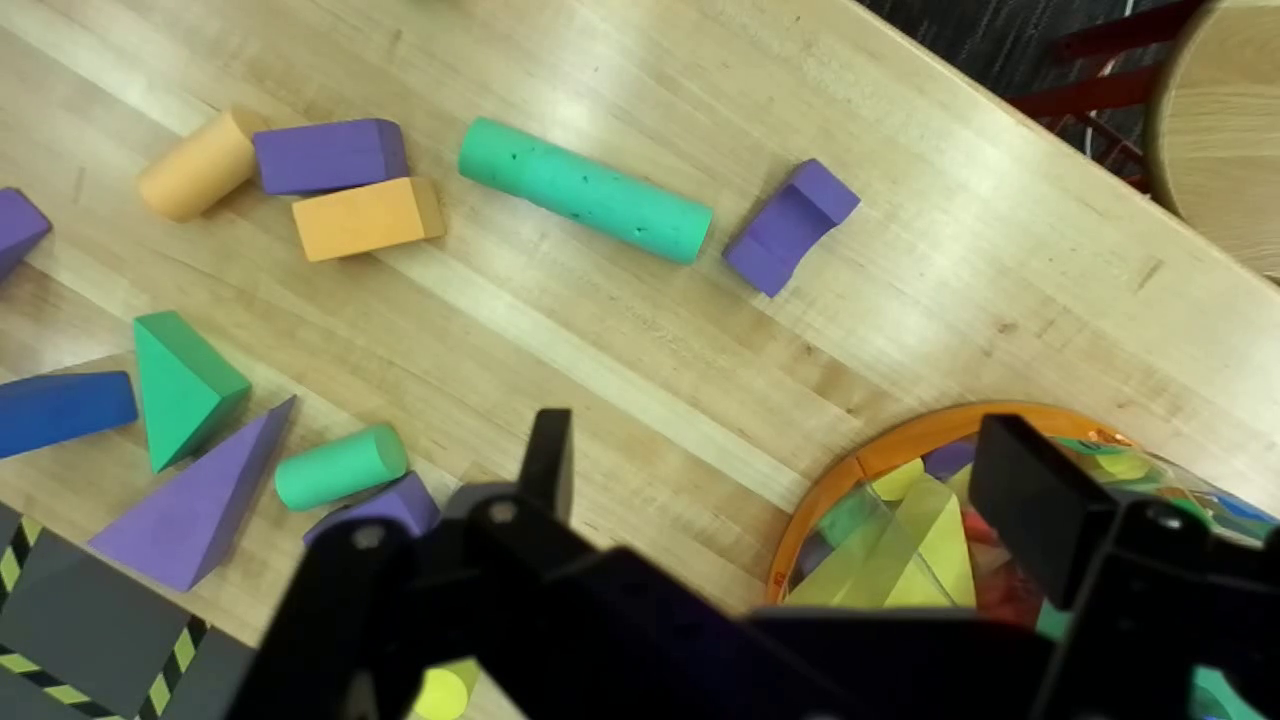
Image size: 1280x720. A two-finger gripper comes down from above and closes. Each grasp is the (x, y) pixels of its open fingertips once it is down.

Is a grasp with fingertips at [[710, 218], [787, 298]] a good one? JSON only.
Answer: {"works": false, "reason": "blocked"}

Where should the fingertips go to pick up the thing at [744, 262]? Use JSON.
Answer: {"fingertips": [[749, 196], [818, 258]]}

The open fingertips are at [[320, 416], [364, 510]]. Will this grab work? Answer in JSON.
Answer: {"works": true}

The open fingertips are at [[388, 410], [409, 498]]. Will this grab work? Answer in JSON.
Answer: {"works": false, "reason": "blocked"}

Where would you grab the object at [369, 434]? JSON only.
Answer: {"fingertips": [[329, 409], [366, 511]]}

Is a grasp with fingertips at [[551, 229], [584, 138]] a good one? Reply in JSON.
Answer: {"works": true}

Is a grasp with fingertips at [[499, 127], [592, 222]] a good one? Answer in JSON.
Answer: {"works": false, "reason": "too_narrow"}

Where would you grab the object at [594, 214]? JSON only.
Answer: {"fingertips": [[570, 236], [604, 147]]}

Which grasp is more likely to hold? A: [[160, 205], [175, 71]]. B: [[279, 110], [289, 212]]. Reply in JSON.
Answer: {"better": "B", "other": "slips"}

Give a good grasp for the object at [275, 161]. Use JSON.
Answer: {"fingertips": [[297, 106], [299, 245]]}

